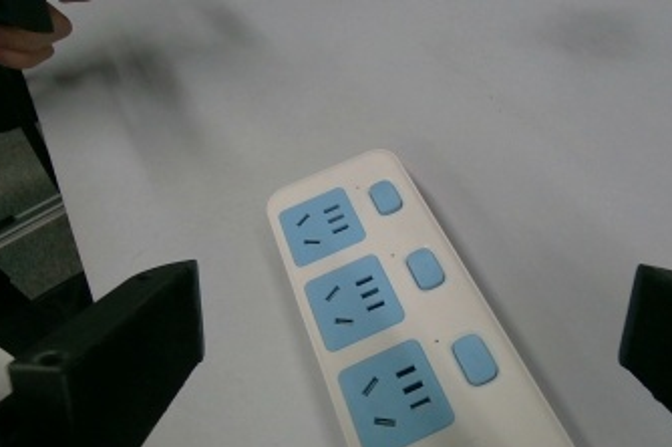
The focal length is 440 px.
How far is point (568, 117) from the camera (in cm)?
24.7
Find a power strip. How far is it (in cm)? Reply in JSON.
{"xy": [447, 417], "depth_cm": 15.3}
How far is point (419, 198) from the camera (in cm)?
20.3
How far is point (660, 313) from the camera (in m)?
0.081
